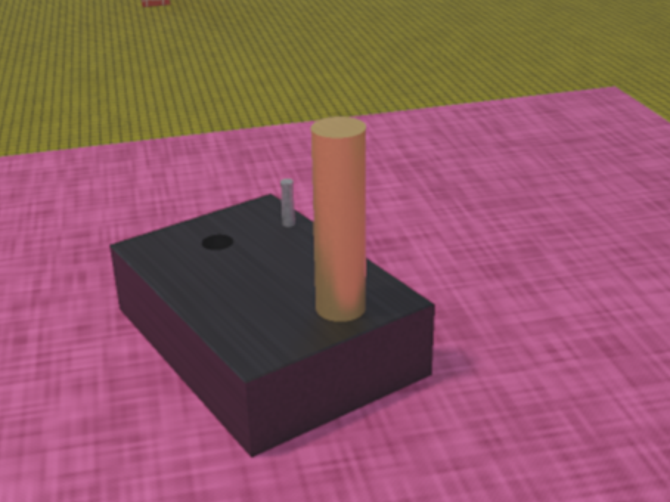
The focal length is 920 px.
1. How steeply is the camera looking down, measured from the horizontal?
30 degrees
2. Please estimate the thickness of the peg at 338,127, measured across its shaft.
14 mm
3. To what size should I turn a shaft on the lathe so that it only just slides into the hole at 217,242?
11 mm
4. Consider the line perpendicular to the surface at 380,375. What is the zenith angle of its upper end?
90 degrees
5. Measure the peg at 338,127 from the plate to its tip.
56 mm
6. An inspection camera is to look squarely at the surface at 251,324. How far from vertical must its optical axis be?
0 degrees
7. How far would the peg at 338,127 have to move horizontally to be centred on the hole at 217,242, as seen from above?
57 mm
